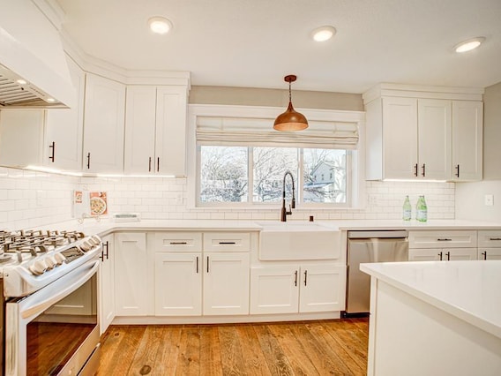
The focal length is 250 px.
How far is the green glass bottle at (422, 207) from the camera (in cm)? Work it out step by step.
Edge pixels: (421, 195), (421, 222)
Real size ~ 30.3 cm
Size in the image = 222 - 195 = 27 px
Distance from the camera = focal length * real size / size in the image = 250 * 30.3 / 27 = 280.6 cm
